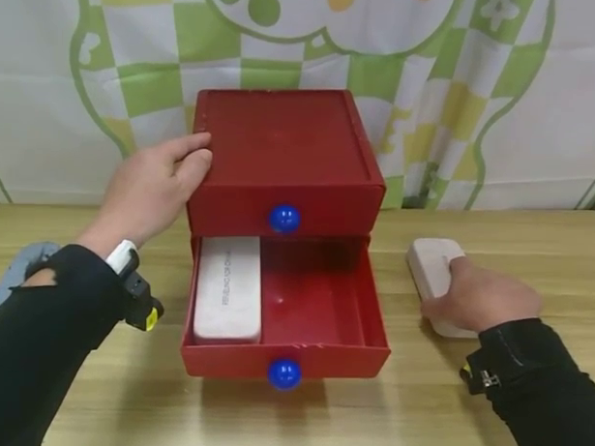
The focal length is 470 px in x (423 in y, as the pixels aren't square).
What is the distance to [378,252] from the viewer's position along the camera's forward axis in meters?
0.687

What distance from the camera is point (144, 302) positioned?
14.74 inches

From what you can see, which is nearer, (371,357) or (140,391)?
(371,357)

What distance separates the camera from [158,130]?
0.610 metres

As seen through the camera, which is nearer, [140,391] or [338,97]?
[140,391]

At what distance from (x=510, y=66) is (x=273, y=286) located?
402 mm

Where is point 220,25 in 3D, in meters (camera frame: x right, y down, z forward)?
(-0.086, -0.240, 0.533)

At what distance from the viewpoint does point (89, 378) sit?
1.617 feet

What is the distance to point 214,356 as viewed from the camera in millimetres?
411

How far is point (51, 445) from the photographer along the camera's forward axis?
0.436 metres

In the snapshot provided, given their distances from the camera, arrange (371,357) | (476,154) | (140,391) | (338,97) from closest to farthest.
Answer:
(371,357) → (140,391) → (338,97) → (476,154)

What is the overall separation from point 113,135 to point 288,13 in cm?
26.5

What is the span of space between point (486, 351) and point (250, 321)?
0.719ft

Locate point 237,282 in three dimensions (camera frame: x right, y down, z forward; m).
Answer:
(-0.062, 0.069, 0.483)

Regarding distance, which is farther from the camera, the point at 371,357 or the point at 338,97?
the point at 338,97

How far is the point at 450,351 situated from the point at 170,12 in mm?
527

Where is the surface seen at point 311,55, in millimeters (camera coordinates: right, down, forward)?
(15, -216, 575)

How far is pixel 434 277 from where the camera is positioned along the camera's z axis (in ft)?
2.011

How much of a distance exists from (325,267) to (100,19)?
0.387 meters

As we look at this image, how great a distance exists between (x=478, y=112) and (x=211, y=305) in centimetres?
43.9

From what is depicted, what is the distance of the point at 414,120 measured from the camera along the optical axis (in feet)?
2.218

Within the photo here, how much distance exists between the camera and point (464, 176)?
0.729m

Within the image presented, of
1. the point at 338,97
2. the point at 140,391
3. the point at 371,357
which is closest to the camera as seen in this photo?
the point at 371,357
